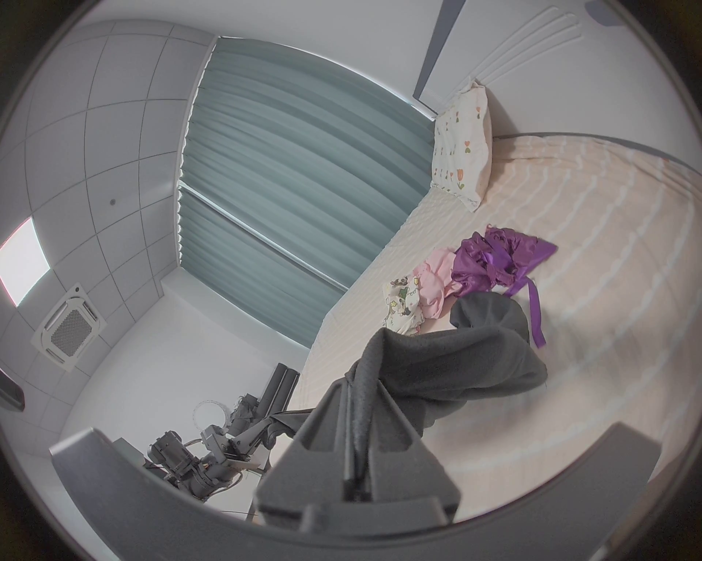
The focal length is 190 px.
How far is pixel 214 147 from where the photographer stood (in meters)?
1.443

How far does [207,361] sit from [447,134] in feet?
11.622

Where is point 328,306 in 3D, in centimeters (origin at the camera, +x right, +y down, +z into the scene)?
(-27.6, 33.4, 241.5)

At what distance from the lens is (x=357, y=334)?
3.111ft

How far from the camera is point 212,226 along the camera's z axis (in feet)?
6.701

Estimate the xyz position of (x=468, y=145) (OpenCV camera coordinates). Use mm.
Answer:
(405, -463, 497)

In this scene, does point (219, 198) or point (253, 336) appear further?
point (253, 336)

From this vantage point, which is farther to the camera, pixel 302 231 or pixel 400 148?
pixel 302 231

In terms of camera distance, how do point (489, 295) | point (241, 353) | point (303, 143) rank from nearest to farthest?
1. point (489, 295)
2. point (303, 143)
3. point (241, 353)

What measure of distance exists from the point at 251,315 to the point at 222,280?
2.465 ft

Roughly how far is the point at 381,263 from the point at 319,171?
99.0 centimetres

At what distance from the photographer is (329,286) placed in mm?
2217

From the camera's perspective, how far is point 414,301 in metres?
0.469

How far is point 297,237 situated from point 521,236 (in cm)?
188.4

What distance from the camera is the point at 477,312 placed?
11.94 inches

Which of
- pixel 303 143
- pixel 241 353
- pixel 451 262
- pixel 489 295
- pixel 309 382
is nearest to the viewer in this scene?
pixel 489 295

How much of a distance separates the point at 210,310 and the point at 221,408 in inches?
58.81

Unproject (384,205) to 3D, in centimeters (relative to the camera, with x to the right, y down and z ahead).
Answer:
(30.1, -65.7, 157.6)

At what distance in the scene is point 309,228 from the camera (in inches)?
72.51

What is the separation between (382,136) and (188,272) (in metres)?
3.547

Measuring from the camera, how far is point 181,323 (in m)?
2.306

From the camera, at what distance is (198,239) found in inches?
86.87

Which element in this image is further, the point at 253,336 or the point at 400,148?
the point at 253,336
